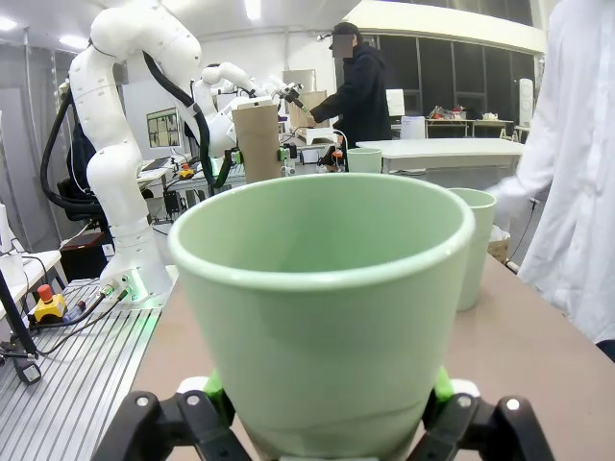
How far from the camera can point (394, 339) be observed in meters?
0.06

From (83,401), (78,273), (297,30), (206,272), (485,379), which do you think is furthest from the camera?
(297,30)

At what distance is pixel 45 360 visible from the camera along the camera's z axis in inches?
24.53

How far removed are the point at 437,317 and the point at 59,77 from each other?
517.3 centimetres

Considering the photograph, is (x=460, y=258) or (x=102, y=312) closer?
(x=460, y=258)

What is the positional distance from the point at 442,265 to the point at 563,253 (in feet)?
2.37

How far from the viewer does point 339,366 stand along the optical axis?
0.07 m

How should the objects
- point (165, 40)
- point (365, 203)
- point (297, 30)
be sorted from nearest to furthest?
point (365, 203) < point (165, 40) < point (297, 30)

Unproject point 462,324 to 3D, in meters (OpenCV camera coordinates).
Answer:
(0.210, 0.108, 0.413)

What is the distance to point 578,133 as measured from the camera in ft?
1.61

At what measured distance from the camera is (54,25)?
108.24 inches

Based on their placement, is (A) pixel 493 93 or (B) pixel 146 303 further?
(A) pixel 493 93

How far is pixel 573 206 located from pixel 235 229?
697mm

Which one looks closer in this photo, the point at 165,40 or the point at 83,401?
the point at 83,401

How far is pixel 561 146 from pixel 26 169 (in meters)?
4.43

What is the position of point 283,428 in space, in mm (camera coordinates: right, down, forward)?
(-4, 47, 79)

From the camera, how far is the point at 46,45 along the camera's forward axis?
9.960 ft

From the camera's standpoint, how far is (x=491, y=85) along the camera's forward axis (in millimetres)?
4604

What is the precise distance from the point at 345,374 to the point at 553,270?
74.9cm

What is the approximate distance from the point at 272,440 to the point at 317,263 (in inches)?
2.56

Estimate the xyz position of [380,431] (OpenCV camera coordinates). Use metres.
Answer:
(0.020, 0.049, 0.079)

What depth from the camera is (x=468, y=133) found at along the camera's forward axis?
4672 millimetres

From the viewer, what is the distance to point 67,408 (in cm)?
49.8
